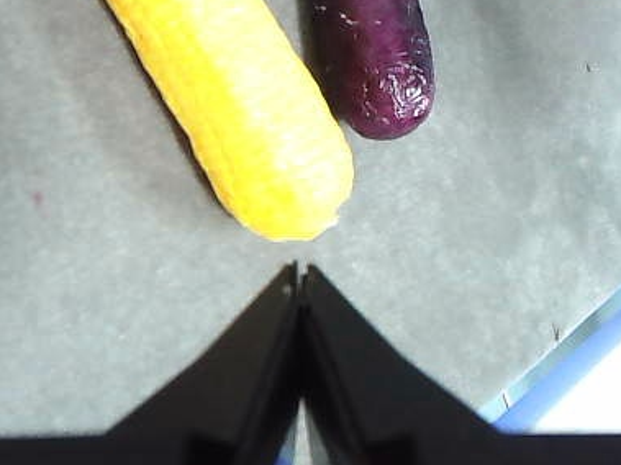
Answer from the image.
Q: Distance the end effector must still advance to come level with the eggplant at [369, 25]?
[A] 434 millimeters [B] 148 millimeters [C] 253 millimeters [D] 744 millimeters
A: B
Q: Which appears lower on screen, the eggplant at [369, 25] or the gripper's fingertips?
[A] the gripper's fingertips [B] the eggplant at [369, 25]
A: A
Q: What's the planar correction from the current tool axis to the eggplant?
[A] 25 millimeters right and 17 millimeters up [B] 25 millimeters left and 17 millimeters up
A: A
